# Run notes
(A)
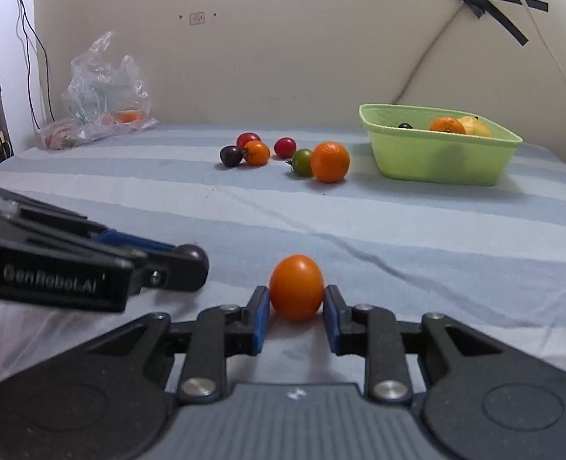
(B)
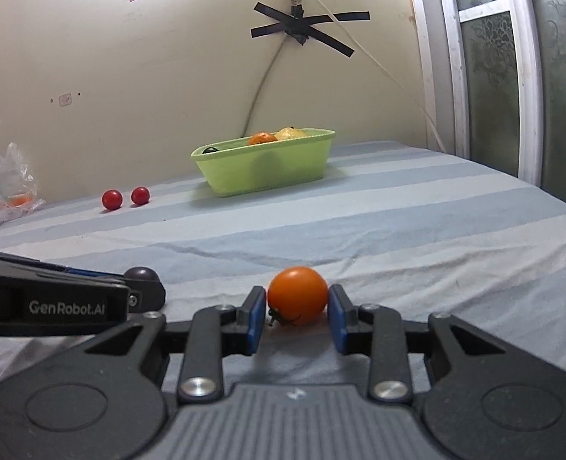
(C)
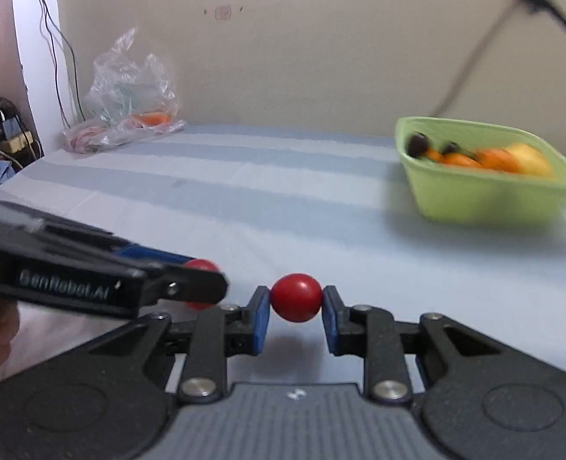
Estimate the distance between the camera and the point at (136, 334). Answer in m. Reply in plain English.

In this image, the depth of the point at (136, 334) is roughly 0.081 metres.

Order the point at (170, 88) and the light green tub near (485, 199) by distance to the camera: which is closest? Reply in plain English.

Depth-wise, of the point at (170, 88) and the light green tub near (485, 199), the nearer is the light green tub near (485, 199).

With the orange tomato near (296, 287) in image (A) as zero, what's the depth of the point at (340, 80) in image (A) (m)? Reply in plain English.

Along the viewing axis, the point at (340, 80) in image (A) lies beyond the orange tomato near (296, 287) in image (A) by 0.363 metres.

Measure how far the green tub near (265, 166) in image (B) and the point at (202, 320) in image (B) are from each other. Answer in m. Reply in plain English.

Measured point to point, the green tub near (265, 166) in image (B) and the point at (202, 320) in image (B) are 0.278 metres apart.

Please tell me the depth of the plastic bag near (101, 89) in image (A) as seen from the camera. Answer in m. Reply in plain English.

Relative to the camera, the plastic bag near (101, 89) in image (A) sits at a depth of 0.560 metres.

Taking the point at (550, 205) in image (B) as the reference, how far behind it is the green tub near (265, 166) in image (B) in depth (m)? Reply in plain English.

Subtracting the depth of the point at (550, 205) in image (B) from that of the green tub near (265, 166) in image (B) gives 0.140 metres.

